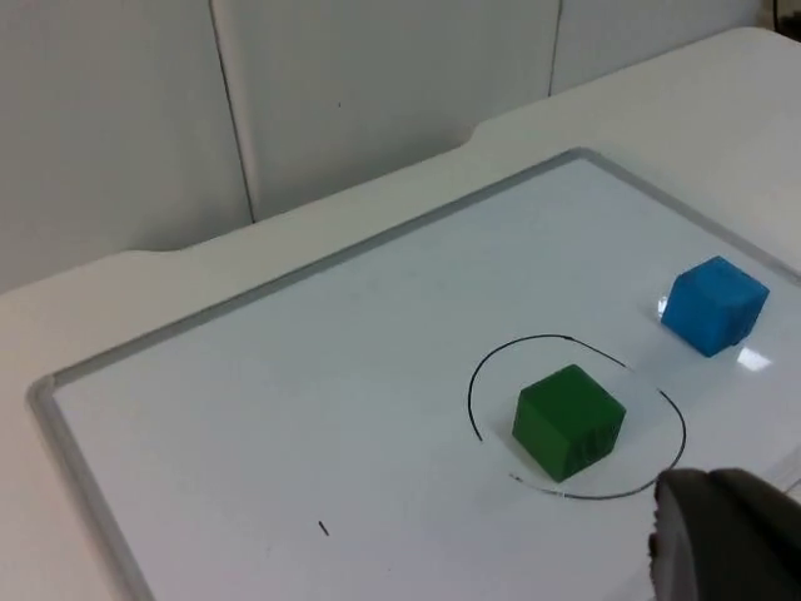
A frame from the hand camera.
In which direction, leftward or rightward from the camera, would a sideways sweep of the blue cube @ (716,301) bring it into contact with the green cube @ (568,420)?
Answer:
leftward
Scanning the photo from the right edge inward, does the blue cube @ (716,301) show up later than the green cube @ (568,420)?
Answer:
no
Drag the circle horizontally toward the nearest side edge of the frame. Which of its sides is at the front, right or left?
Answer:
right
Starting from the centre of the picture, which direction leads toward the circle, left or right?
Answer:
right
